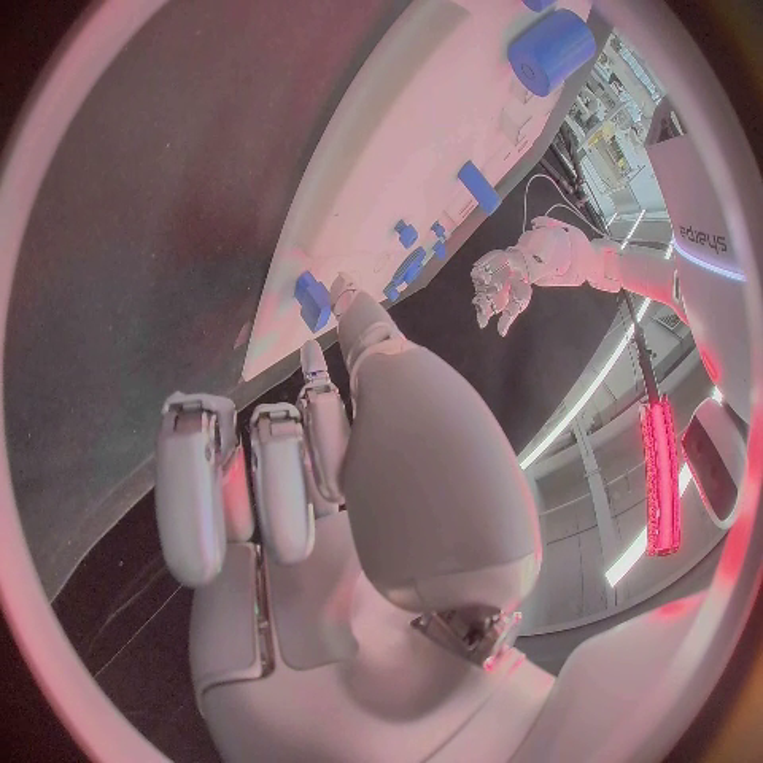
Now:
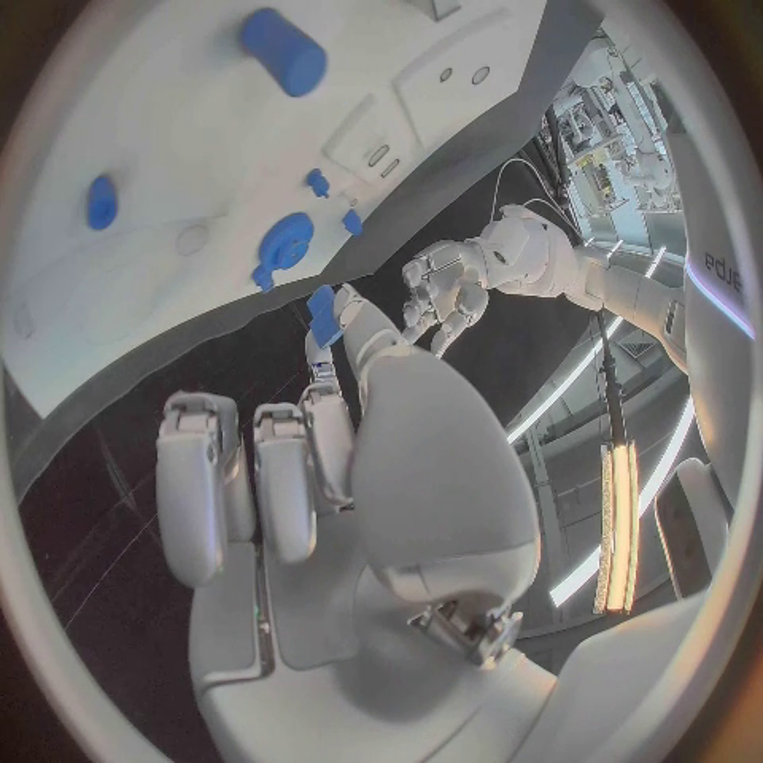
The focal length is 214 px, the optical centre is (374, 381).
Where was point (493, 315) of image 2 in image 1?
[537, 310]
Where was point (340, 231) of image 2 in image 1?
[429, 259]
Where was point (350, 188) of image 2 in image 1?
[445, 232]
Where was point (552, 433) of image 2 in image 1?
[598, 421]
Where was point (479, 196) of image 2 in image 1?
[511, 208]
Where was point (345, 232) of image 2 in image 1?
[430, 260]
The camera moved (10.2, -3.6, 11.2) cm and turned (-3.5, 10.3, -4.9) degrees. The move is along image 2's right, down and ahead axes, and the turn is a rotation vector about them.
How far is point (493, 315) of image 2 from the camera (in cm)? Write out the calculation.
In image 1: (537, 310)
Lens distortion: too large to triangulate
Depth by eye: about 102.4 cm
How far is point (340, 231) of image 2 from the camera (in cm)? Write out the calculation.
In image 1: (429, 259)
Lens distortion: too large to triangulate
Depth by eye: about 27.4 cm
